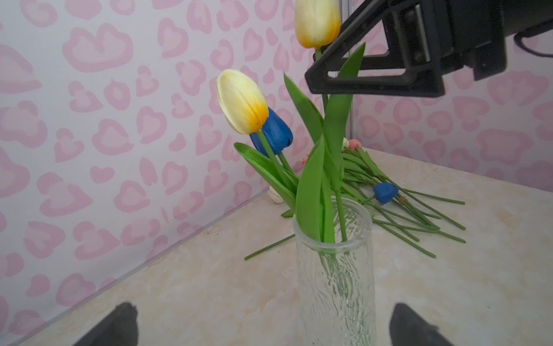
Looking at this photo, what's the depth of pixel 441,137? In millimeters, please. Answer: 682 mm
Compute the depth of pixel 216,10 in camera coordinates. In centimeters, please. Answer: 50.8 cm
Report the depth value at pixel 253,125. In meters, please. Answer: 0.186 m
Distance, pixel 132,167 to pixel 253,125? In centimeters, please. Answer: 38.6 cm
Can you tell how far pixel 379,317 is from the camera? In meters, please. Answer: 0.361 m
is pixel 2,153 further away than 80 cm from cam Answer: nope
